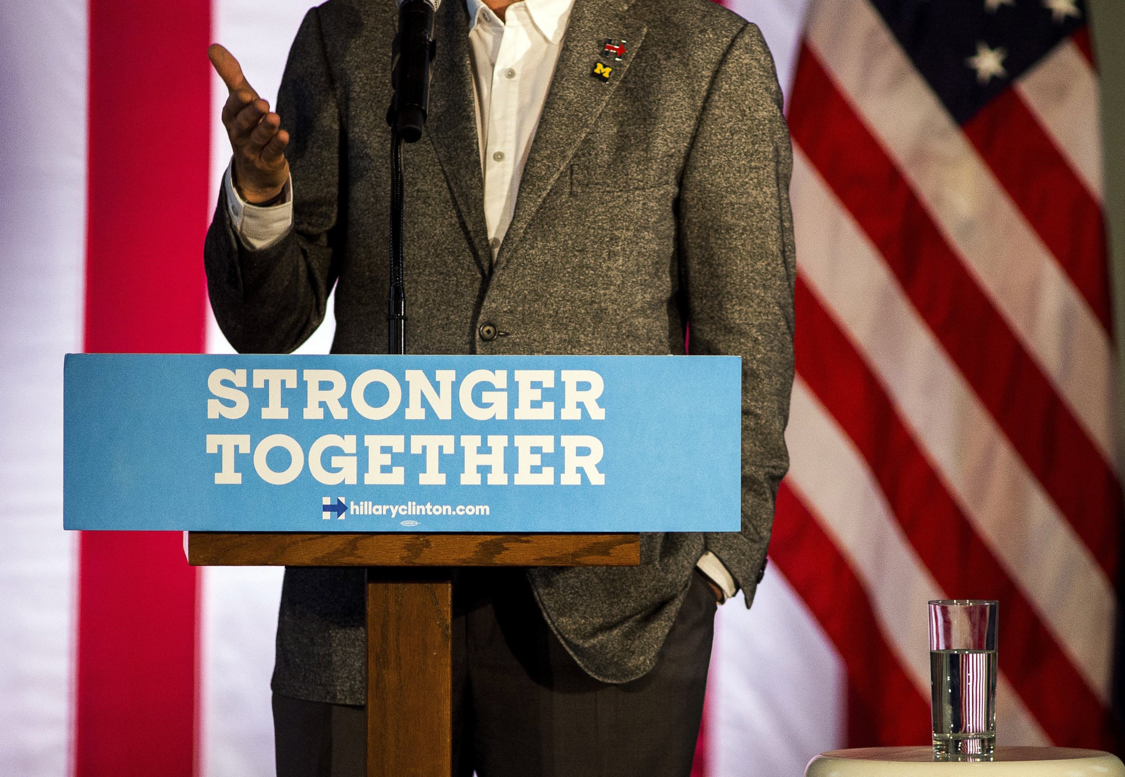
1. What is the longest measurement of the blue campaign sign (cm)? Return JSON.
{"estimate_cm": 58}
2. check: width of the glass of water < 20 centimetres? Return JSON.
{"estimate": true}
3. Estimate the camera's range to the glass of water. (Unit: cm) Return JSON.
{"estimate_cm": 195}
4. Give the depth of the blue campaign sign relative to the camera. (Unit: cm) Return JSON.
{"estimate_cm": 152}
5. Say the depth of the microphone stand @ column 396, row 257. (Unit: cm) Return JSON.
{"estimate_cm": 172}
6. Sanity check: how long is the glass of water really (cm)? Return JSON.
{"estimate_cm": 18}
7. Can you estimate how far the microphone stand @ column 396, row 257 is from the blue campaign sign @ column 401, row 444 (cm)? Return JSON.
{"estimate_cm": 27}
